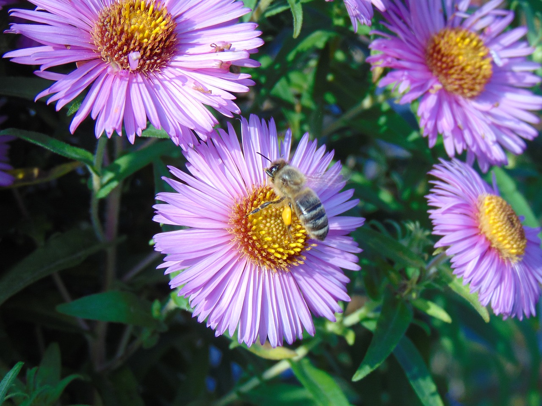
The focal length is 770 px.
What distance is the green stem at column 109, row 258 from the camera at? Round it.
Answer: About 5 inches
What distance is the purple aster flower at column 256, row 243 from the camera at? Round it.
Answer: About 5 inches
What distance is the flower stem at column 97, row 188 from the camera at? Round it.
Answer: About 5 inches
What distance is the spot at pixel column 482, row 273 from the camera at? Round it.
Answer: About 5 inches
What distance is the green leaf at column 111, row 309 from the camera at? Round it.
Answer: About 5 inches
